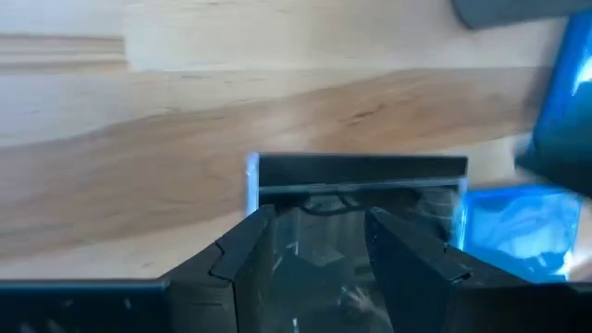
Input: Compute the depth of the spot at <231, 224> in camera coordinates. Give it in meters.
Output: 0.130 meters
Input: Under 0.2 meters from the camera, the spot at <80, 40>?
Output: Yes
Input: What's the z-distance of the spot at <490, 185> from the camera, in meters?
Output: 0.211 meters
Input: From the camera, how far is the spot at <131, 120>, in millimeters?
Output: 106 millimeters
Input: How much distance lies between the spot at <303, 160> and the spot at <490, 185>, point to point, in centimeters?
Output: 15.2 centimeters
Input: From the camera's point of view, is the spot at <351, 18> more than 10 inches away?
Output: No
